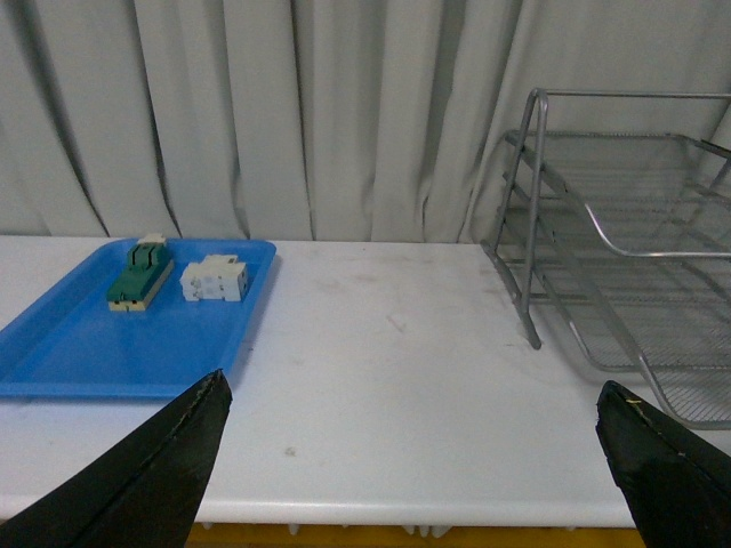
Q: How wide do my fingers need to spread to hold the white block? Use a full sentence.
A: A grasp on the white block requires a jaw opening of about 0.084 m.
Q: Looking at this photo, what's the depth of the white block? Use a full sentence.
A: The depth of the white block is 0.579 m.
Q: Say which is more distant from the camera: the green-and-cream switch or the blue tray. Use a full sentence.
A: When the green-and-cream switch and the blue tray are compared by camera distance, the farther is the green-and-cream switch.
